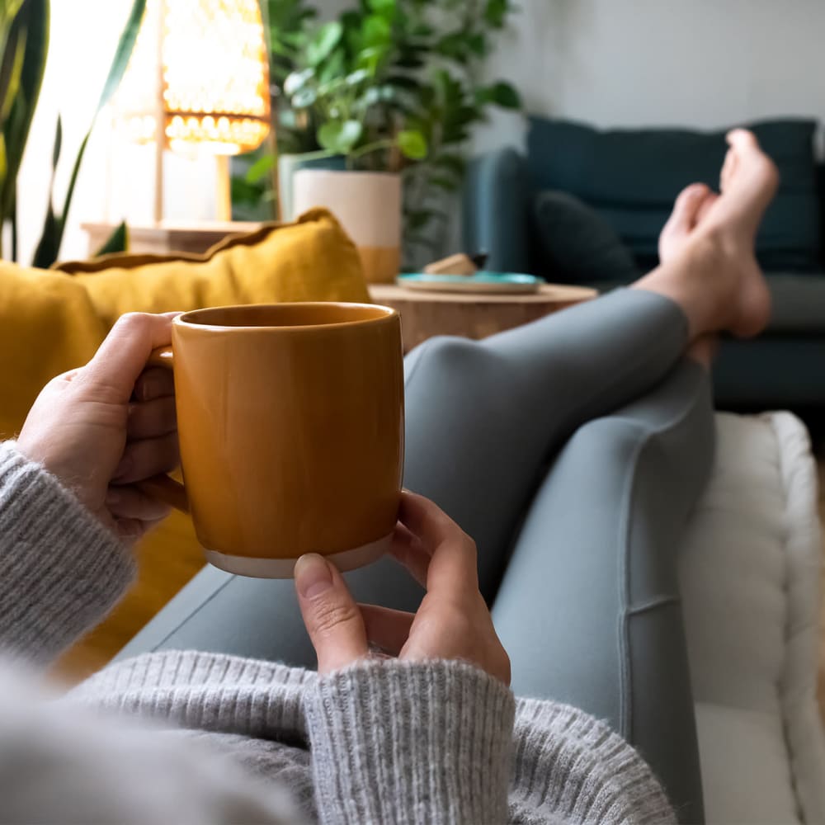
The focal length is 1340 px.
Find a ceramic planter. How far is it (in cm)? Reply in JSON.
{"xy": [359, 213], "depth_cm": 226.8}
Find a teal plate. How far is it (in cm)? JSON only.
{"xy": [472, 282], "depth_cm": 205.6}
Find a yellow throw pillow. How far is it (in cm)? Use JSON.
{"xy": [232, 271], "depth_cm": 145.8}
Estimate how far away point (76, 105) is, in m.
2.472
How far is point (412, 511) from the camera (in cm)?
109.9
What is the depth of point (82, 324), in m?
1.340
